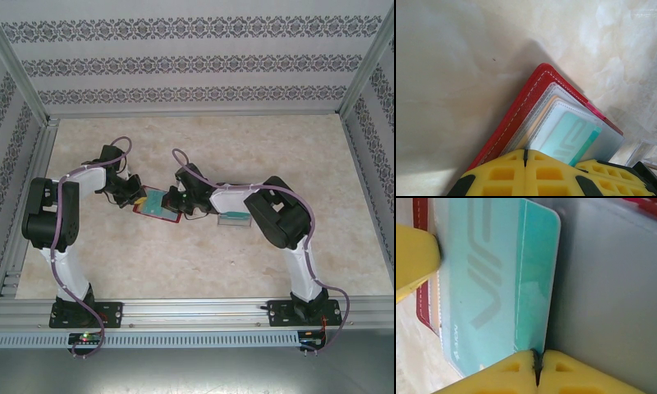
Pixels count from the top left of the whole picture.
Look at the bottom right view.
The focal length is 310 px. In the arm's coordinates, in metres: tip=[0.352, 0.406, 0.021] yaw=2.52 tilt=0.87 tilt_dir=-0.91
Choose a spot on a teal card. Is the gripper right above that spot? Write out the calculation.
Teal card: at (494, 272)
Where the gripper would land: (559, 358)
Gap right in the picture ≈ -0.021 m
Gap up in the picture ≈ 0.026 m
Picture right, in the arm's axes = (cos(yaw), sin(yaw)) = (cos(2.52), sin(2.52)) = (-0.813, 0.582)
Picture up, in the arm's axes = (-sin(yaw), cos(yaw)) = (-0.582, -0.813)
Move = gap right × picture right + gap up × picture up = -0.021 × (-0.813, 0.582) + 0.026 × (-0.582, -0.813) = (0.002, -0.033) m
Target = tip + move = (0.352, 0.406) + (0.002, -0.033) = (0.354, 0.373) m
Length of the move = √(0.002² + (-0.033)²) = 0.033 m
Lined up (within 0.02 m)? 0.033 ≥ 0.02, so no
